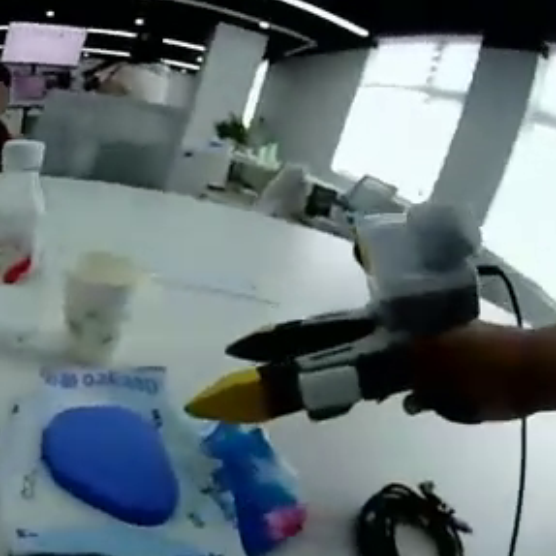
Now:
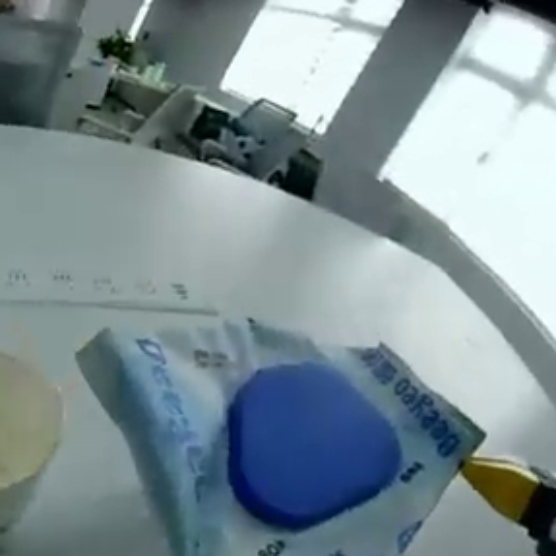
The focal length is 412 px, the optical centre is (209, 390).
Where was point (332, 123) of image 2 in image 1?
[431, 196]
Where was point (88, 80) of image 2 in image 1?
[209, 162]
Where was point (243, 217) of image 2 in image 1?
[314, 250]
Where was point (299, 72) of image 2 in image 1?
[398, 148]
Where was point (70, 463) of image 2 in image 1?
[157, 338]
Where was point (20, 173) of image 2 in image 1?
[146, 213]
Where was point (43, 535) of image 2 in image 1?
[130, 362]
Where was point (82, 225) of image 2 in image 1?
[188, 243]
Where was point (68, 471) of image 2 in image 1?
[155, 341]
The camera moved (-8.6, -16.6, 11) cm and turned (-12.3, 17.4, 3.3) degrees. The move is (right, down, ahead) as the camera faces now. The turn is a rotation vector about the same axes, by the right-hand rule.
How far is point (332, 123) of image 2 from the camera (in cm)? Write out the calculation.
In image 1: (431, 196)
Lens distortion: too large to triangulate
Estimated depth ≈ 238.2 cm
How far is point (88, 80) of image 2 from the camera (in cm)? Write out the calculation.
In image 1: (209, 162)
Lens distortion: too large to triangulate
Estimated depth ≈ 211.8 cm
